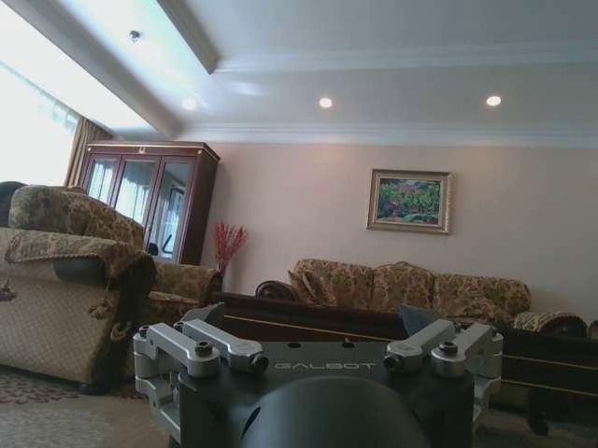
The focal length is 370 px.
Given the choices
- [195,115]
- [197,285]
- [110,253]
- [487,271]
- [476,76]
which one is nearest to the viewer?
[110,253]

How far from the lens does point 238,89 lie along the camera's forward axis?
12.030 ft

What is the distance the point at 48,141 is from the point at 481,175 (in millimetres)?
4617

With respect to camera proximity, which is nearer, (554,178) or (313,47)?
(313,47)

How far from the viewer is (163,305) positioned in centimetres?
192.4

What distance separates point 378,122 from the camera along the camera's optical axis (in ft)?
12.903

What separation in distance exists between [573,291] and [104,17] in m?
4.581

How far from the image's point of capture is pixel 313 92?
11.645 feet

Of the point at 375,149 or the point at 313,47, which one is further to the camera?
the point at 375,149

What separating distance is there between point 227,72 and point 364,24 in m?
1.325

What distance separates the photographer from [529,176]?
3514mm

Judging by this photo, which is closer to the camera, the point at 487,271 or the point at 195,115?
the point at 487,271

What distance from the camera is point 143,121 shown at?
164.69 inches

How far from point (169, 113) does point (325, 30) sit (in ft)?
7.496

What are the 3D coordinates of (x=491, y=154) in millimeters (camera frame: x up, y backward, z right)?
(730, -3649, 1998)

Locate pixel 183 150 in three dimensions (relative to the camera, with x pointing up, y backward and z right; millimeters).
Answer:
(833, -3987, -1200)

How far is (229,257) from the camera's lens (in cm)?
389.0

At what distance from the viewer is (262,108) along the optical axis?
3980 mm

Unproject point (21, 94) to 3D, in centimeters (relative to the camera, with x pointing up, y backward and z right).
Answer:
(135.3, -370.0, -278.1)

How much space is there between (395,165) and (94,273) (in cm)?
312.3

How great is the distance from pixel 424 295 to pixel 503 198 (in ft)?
4.243

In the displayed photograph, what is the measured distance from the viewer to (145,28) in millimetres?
2959

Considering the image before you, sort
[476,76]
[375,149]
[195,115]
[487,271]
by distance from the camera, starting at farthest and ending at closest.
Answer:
[195,115] → [375,149] → [487,271] → [476,76]
